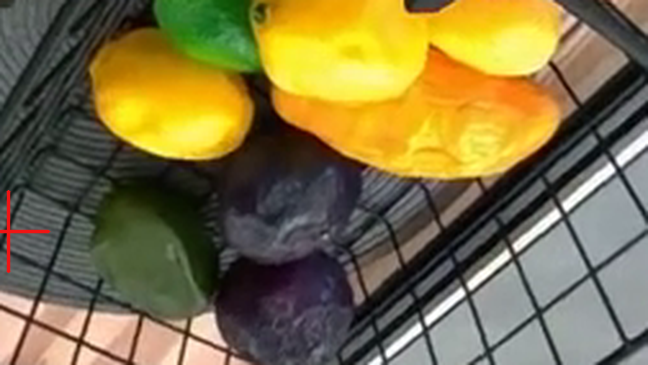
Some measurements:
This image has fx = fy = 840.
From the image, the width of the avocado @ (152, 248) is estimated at 6 cm.
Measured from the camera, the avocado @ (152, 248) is 39 cm away.
